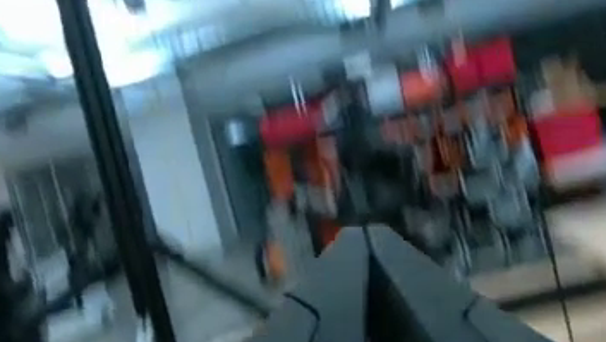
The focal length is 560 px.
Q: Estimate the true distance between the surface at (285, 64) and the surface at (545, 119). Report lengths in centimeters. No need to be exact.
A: 248
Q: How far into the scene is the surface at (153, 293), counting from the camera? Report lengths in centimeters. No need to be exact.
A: 78
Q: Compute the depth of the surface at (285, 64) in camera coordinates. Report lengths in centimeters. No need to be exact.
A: 439
